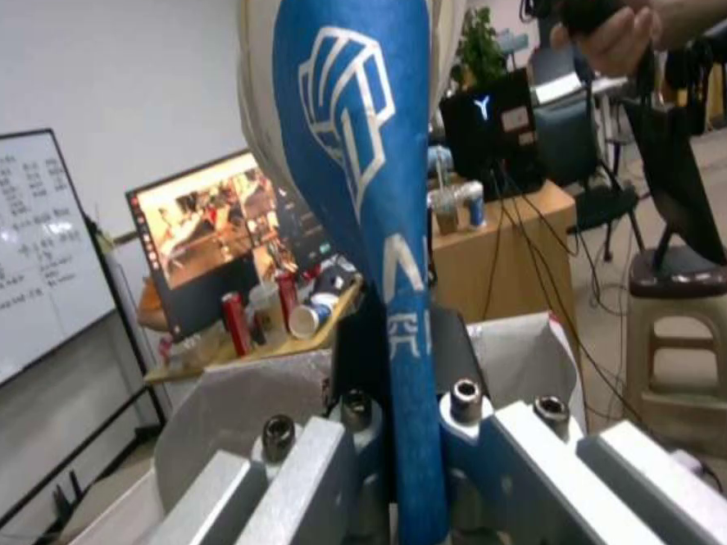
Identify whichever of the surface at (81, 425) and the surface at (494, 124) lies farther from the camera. the surface at (81, 425)
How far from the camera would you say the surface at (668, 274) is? approximately 1.39 meters
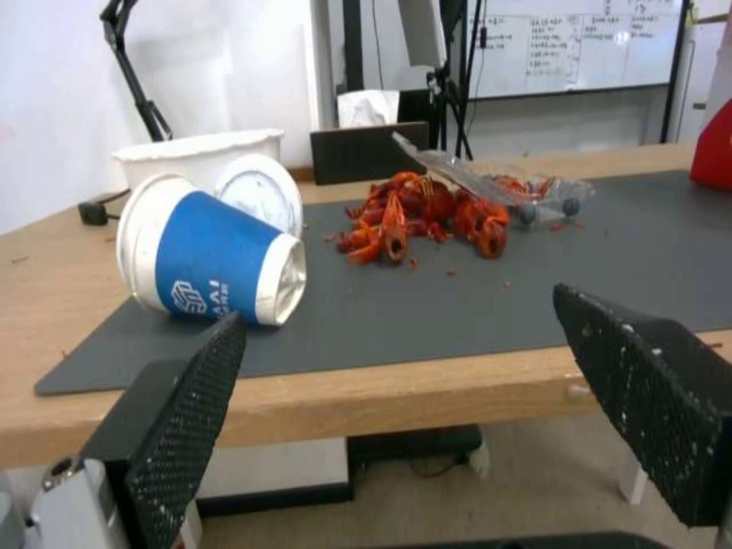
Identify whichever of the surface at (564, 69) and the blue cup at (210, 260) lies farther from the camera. the surface at (564, 69)
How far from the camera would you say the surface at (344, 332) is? approximately 0.28 meters
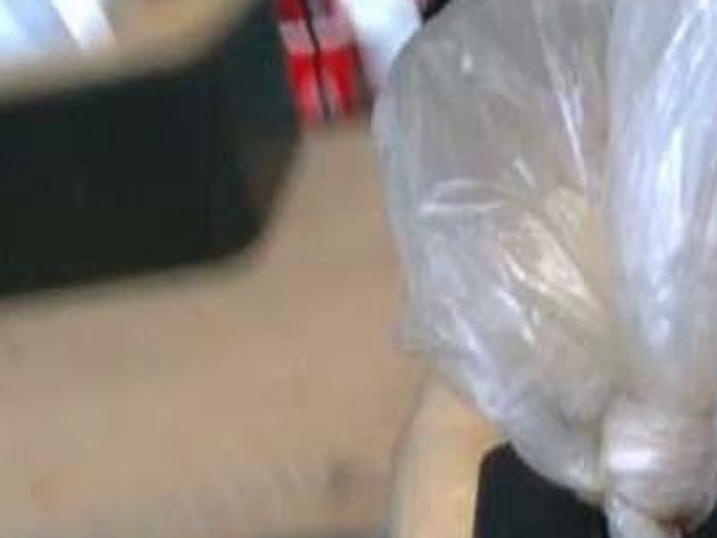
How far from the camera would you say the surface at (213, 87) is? approximately 0.40 meters
